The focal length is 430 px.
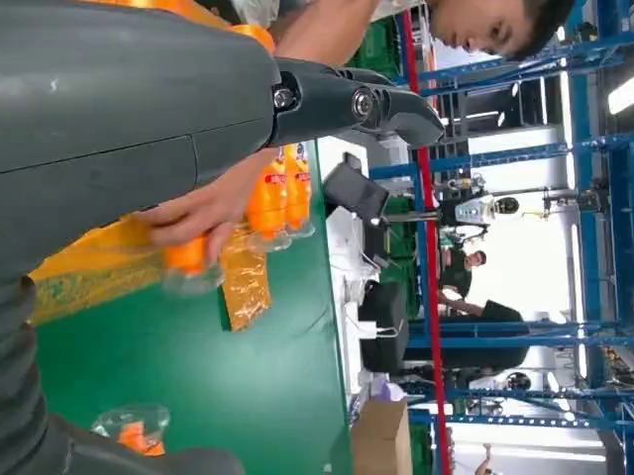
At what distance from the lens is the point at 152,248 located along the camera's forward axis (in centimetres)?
45.7

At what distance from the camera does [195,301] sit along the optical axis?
0.527 m

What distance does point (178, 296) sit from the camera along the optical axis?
0.496m

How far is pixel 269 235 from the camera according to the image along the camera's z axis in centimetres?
65.8

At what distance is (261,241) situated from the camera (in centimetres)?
66.4
